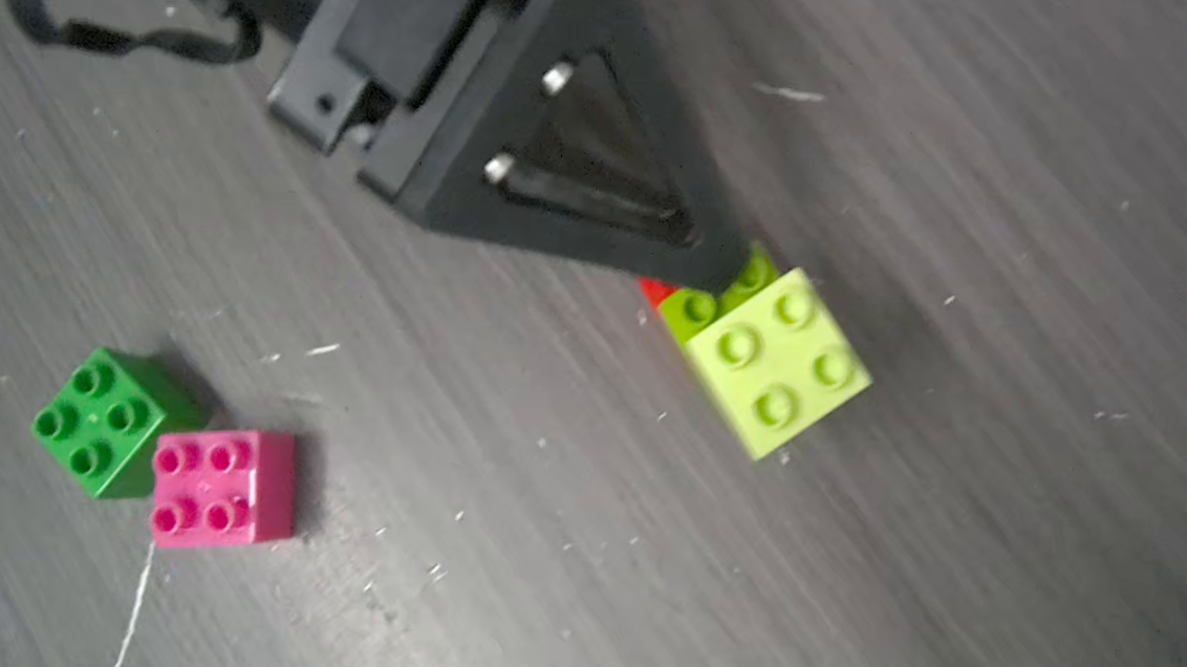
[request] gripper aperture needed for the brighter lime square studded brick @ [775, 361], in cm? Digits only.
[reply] 3.3
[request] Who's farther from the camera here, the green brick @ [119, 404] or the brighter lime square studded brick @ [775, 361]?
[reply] green brick
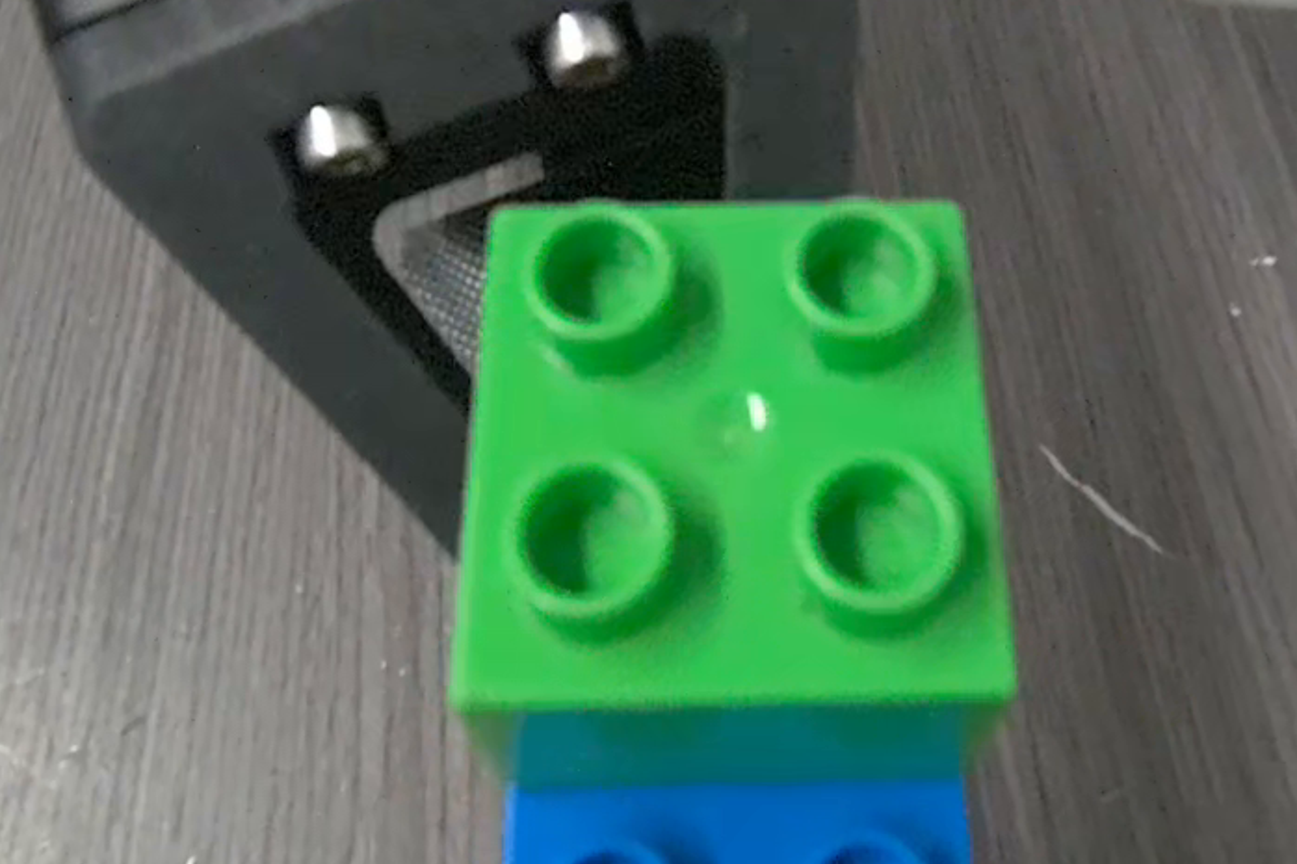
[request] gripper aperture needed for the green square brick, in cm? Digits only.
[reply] 3.3
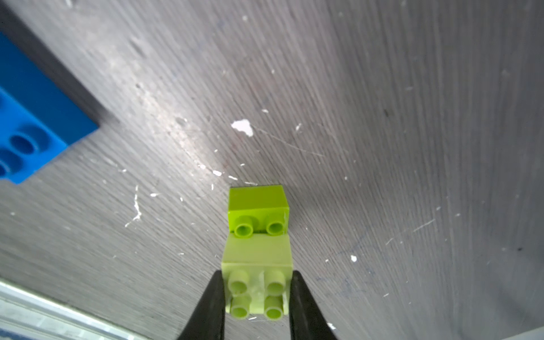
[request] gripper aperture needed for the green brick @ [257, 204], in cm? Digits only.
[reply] 3.0
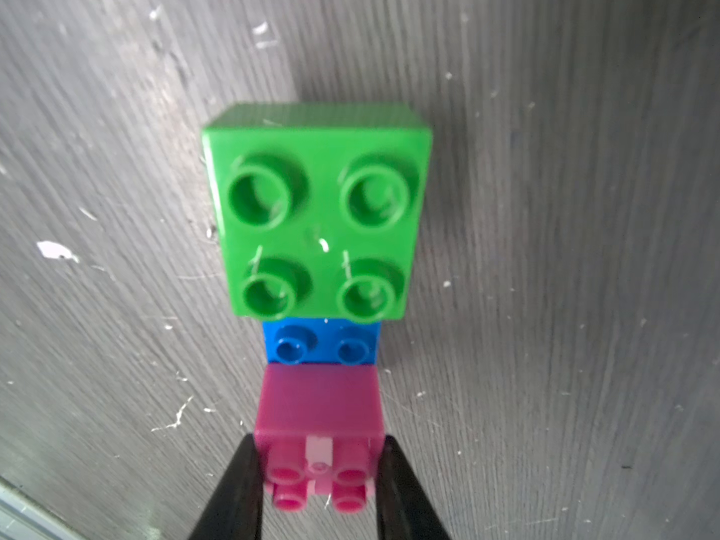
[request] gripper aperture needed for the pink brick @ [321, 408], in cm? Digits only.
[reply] 3.1
